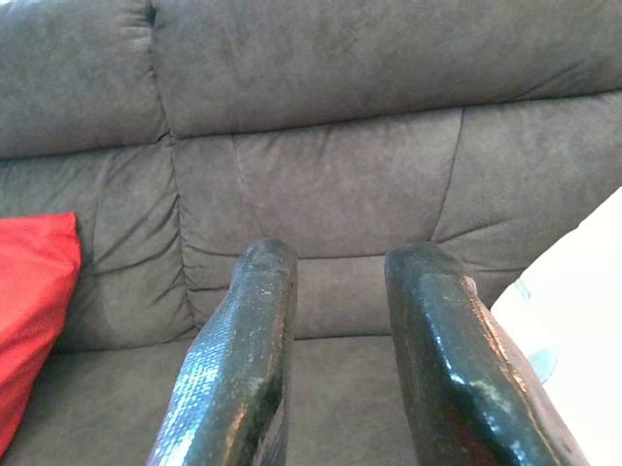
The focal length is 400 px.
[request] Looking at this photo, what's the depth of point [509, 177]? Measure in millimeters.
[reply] 518 mm.
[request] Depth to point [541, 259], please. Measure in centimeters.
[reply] 39.8 cm.
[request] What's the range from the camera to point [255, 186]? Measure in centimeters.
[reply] 56.1 cm.
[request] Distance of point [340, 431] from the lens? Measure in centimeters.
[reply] 44.3 cm.
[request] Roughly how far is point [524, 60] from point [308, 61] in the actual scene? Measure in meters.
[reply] 0.265 m.
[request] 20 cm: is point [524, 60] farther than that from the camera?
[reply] Yes.
